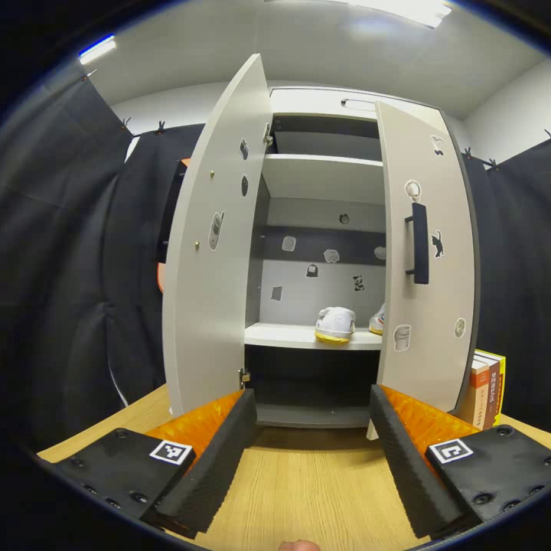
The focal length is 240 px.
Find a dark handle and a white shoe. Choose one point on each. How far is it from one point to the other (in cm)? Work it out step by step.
Dark handle: at (420, 219), depth ≈ 37.3 cm
White shoe: at (334, 324), depth ≈ 43.8 cm
Offset in the image plane ≈ 25.1 cm
Depth offset = 43.8 - 37.3 = 6.5 cm
Distance = √(offset in the image plane² + depth offset²) = √(25.1² + 6.5²) = 25.9 cm
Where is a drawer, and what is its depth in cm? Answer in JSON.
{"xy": [324, 102], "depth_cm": 48.4}
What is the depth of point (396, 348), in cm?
36.0
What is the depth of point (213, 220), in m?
0.275
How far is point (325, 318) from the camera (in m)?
0.449
